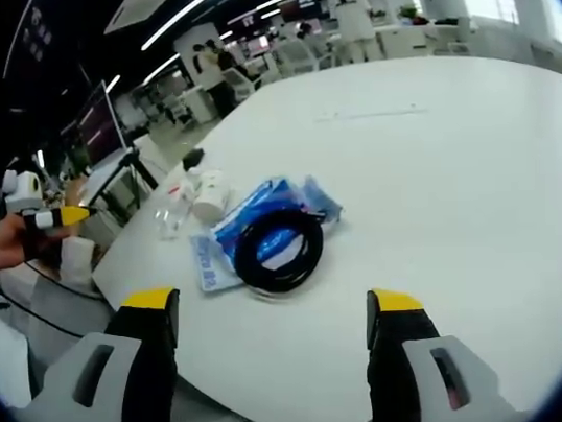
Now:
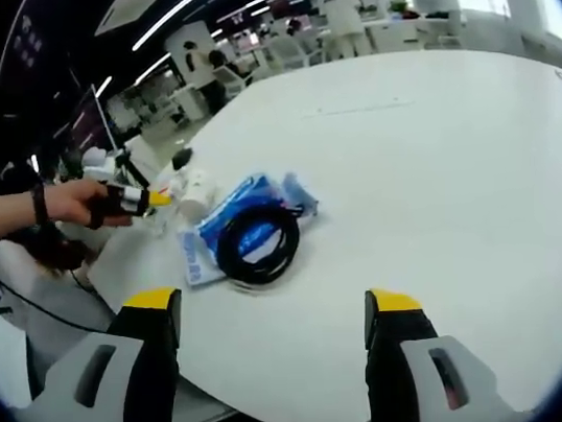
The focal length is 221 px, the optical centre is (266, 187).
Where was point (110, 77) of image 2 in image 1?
[118, 76]
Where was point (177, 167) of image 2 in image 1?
[187, 168]
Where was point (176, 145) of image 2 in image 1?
[183, 146]
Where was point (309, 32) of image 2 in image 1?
[319, 36]
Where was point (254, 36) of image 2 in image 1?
[264, 38]
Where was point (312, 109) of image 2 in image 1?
[328, 113]
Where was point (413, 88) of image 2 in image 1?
[427, 94]
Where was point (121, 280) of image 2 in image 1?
[129, 284]
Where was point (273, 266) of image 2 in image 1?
[295, 274]
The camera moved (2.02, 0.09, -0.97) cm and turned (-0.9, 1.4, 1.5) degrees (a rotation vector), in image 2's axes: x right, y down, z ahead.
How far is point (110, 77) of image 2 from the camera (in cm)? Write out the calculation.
Match in image 1: (118, 76)
Lens distortion: too large to triangulate
Depth ~ 383.2 cm
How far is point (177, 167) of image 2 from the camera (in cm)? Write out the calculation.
Match in image 1: (187, 168)
Lens distortion: too large to triangulate
Depth ~ 62.6 cm
